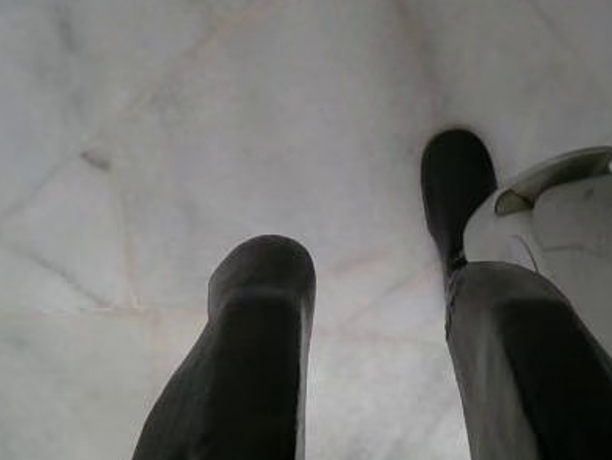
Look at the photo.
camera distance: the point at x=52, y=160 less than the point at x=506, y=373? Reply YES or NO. NO.
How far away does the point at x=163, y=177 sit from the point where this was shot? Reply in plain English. Roughly 25.3 inches from the viewpoint.
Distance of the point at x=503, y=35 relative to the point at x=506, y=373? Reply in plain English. Somewhere around 23.3 inches.
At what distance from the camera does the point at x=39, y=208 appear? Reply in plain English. Roughly 26.4 inches from the viewpoint.
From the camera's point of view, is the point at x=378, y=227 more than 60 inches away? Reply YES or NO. NO.
